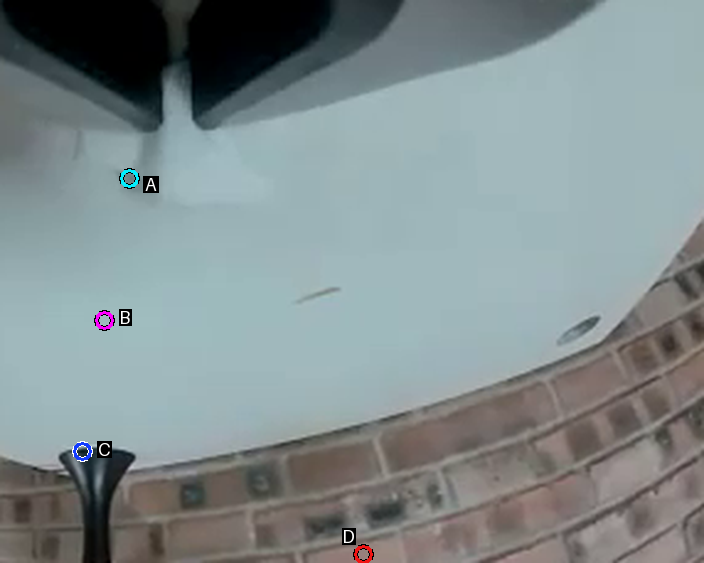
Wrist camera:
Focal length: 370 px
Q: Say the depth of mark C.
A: 31.6 centimeters, roughly.
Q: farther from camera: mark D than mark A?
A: Yes
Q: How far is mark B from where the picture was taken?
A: 16.8 centimeters, roughly.
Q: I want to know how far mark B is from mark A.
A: It's about 9.7 centimeters.
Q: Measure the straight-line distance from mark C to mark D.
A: Roughly 35.5 centimeters.
